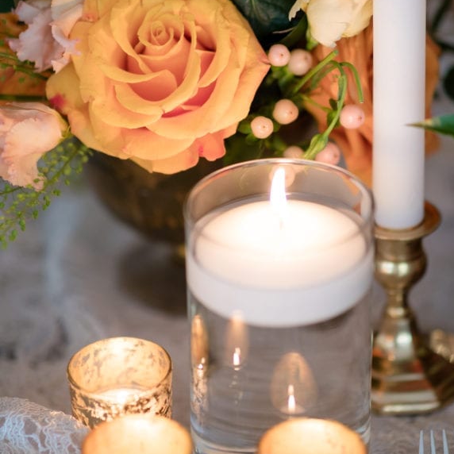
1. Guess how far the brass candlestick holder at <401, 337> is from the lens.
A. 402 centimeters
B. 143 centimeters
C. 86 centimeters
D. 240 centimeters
C
